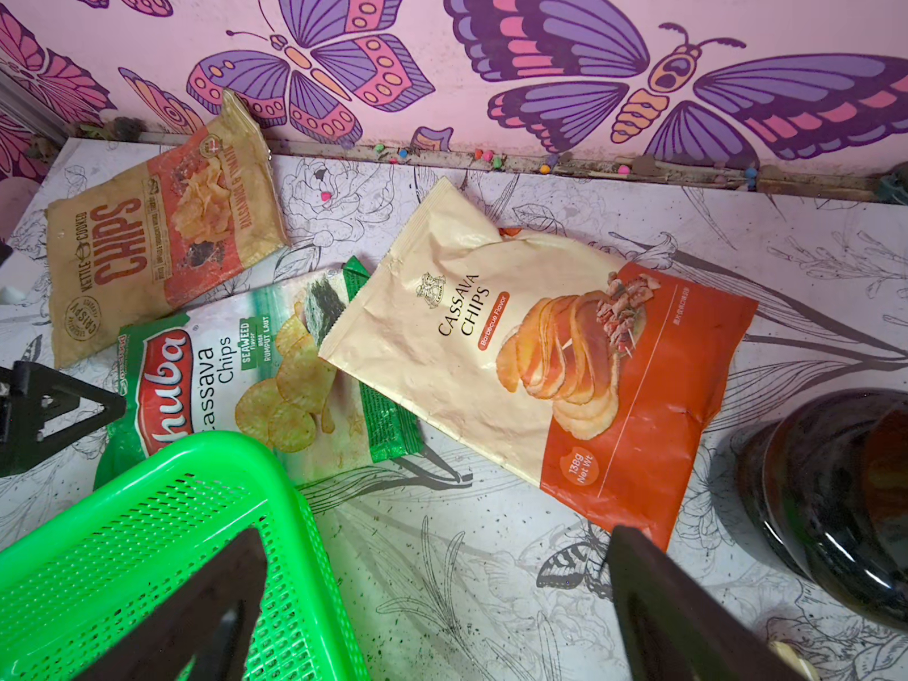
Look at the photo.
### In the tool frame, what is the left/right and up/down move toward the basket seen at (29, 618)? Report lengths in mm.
313 to the left, 224 down

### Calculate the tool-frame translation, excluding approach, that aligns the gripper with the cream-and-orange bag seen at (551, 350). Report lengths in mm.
89 to the right, 60 down

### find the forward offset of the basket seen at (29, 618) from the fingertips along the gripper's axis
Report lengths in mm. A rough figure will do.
106

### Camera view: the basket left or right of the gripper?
left

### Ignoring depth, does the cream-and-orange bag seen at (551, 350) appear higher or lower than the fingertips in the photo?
higher

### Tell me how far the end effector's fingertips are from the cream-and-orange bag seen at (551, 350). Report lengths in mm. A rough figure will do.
233

